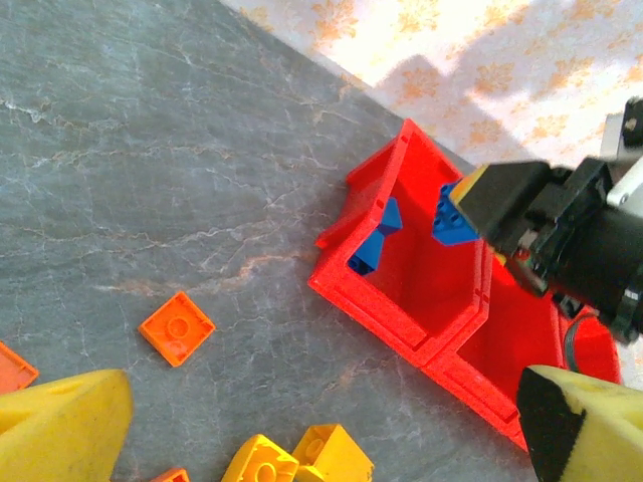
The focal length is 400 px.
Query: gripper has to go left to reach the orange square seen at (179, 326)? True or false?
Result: True
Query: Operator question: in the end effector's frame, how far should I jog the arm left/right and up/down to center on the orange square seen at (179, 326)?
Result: Left: 8.5 cm, down: 7.5 cm
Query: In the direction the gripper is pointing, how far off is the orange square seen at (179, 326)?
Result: About 11.8 cm
